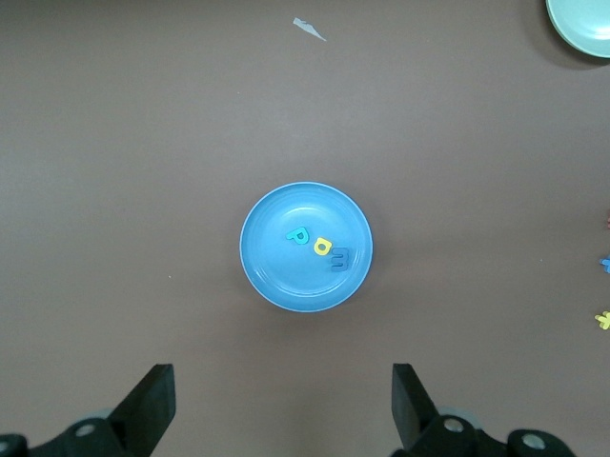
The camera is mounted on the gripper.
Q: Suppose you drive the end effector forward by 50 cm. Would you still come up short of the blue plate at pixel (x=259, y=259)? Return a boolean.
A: False
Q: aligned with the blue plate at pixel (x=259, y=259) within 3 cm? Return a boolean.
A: False
